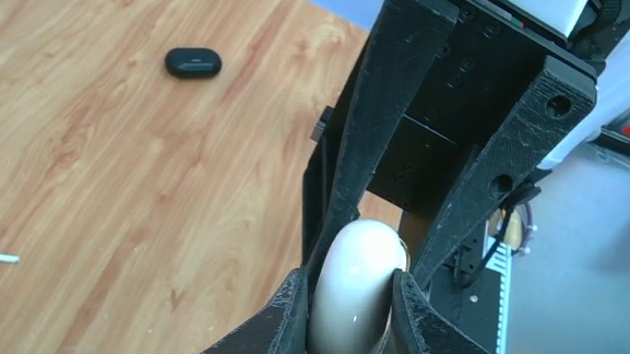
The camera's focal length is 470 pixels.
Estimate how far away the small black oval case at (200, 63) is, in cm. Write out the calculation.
Actual span ≈ 6.4 cm
Edges: (165, 63), (221, 63)
Apparent span = 221 − 165 = 56 px
Distance = focal length × actual span / apparent span = 470 × 6.4 / 56 = 53.7 cm
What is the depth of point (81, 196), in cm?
46.1
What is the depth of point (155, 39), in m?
0.580
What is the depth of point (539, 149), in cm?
16.1
